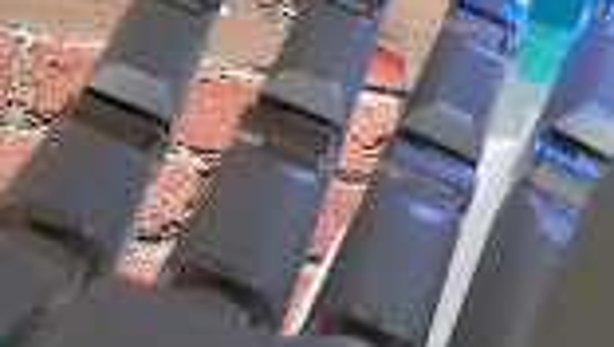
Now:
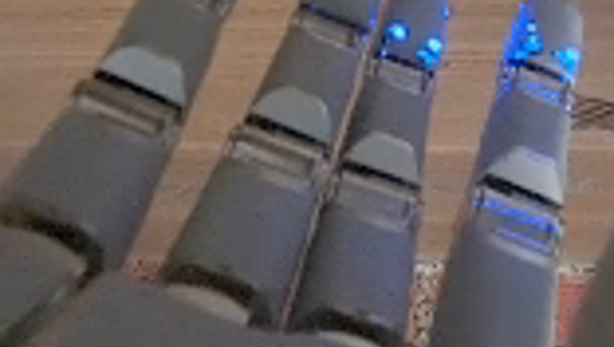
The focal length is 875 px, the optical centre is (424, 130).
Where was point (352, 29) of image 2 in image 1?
moved
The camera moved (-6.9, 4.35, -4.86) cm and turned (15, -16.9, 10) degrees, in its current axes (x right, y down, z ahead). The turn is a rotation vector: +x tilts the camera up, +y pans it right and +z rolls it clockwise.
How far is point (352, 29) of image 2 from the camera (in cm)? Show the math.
In image 1: it moved, so can't triangulate
Depth by eye ≈ 14.1 cm
